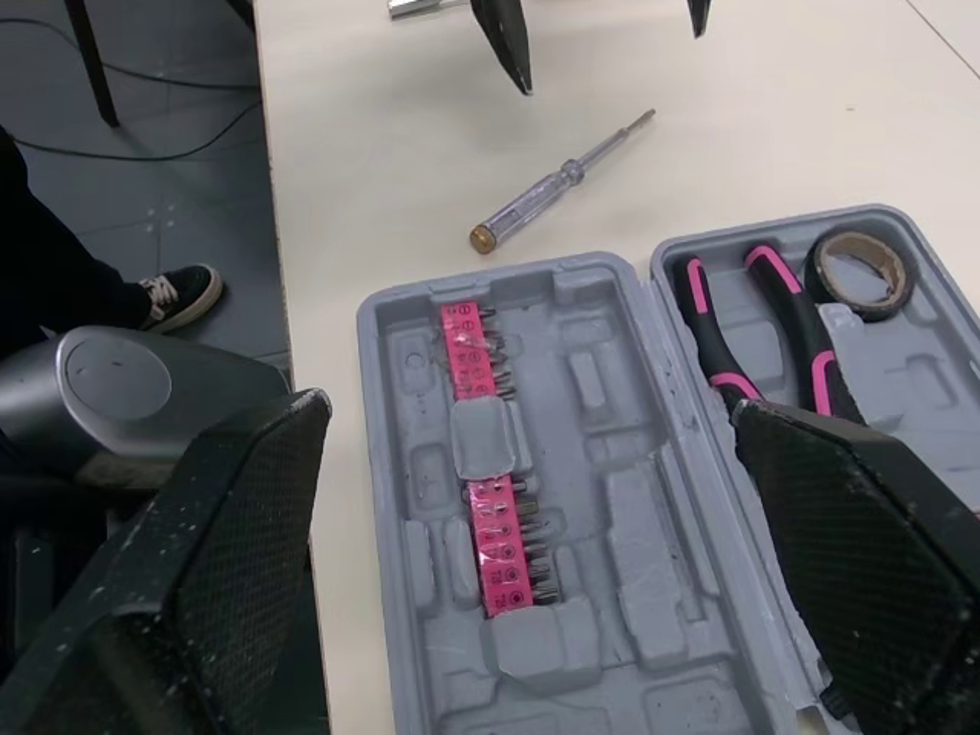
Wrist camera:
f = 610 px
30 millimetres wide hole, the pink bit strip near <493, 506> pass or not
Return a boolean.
True

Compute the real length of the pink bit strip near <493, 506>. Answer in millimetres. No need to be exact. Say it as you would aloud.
Forty-five millimetres.

